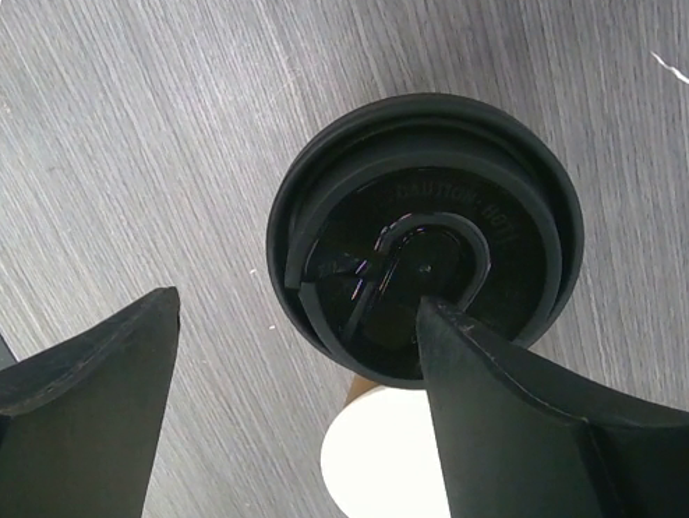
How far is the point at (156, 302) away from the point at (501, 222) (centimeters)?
About 8.8cm, straight-line.

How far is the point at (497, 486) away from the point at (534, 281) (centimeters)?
About 6.5cm, straight-line.

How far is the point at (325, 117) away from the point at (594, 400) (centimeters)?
About 18.4cm, straight-line.

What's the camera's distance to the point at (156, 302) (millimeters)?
132mm, roughly.

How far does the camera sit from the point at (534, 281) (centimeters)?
Estimated at 14.6cm.

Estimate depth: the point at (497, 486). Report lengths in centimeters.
Roughly 9.6cm.

